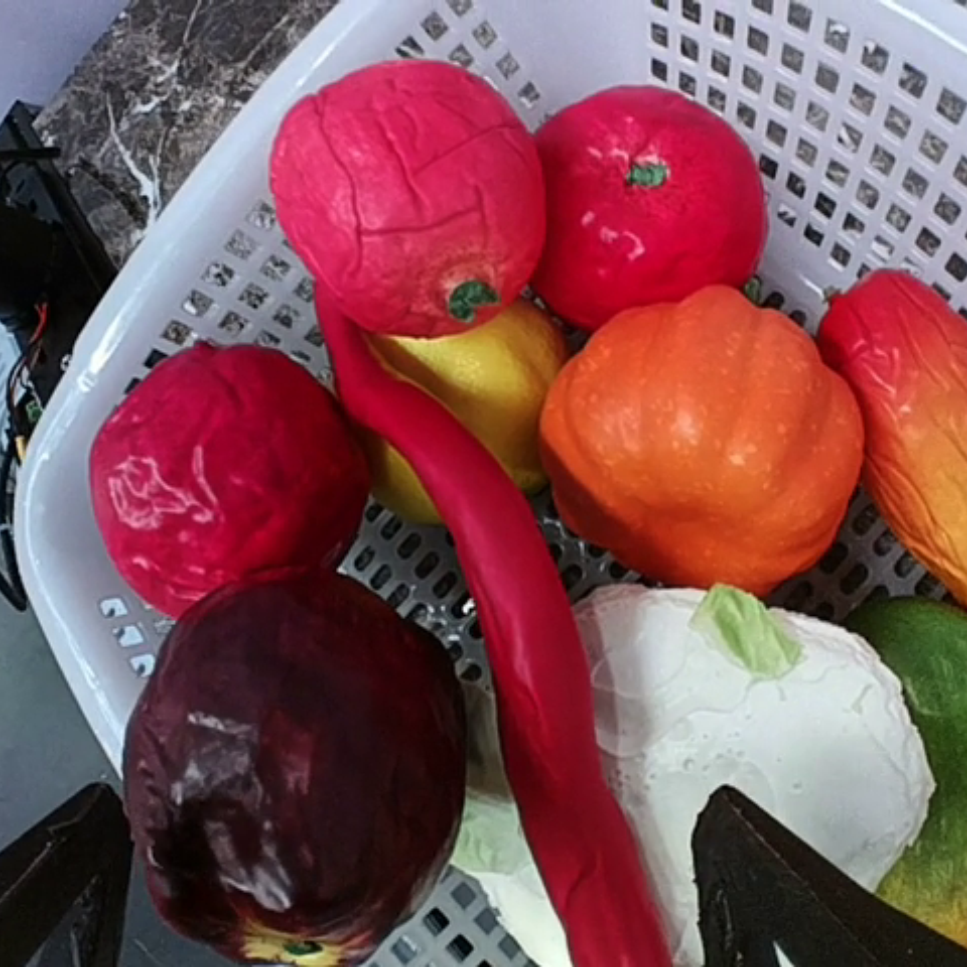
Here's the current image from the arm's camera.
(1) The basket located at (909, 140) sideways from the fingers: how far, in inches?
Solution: right: 4.6
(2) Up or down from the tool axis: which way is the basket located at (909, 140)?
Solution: up
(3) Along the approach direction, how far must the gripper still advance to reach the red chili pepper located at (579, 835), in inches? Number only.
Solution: 0.5
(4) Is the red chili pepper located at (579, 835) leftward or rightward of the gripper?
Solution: right
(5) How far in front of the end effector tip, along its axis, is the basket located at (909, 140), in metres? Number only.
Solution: 0.080
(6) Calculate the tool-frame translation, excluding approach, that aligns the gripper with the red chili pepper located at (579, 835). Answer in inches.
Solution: right: 1.2 and down: 0.8
